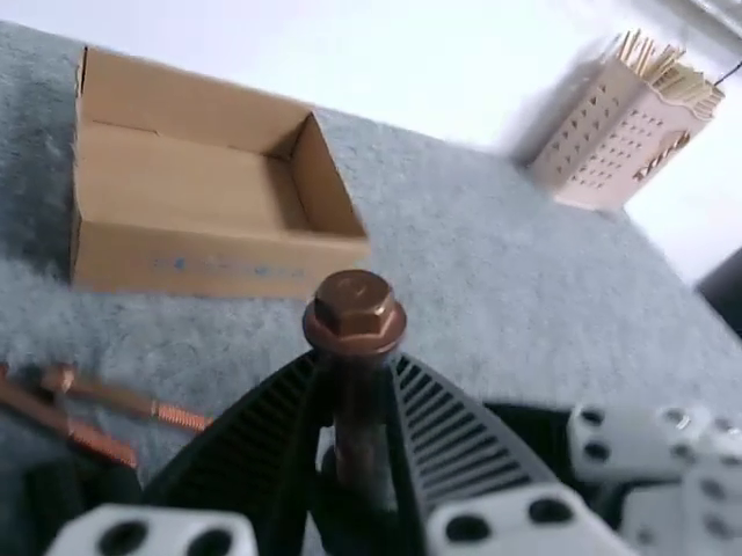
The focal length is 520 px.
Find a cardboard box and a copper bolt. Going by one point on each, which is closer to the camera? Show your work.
Cardboard box: at (210, 188), depth ≈ 35.1 cm
Copper bolt: at (354, 319), depth ≈ 10.6 cm
Compare the depths: 10.6 < 35.1
Answer: copper bolt
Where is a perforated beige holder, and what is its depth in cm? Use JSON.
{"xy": [624, 132], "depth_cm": 61.9}
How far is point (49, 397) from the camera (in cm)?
21.4
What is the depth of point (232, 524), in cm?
7.5
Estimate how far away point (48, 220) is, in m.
0.274
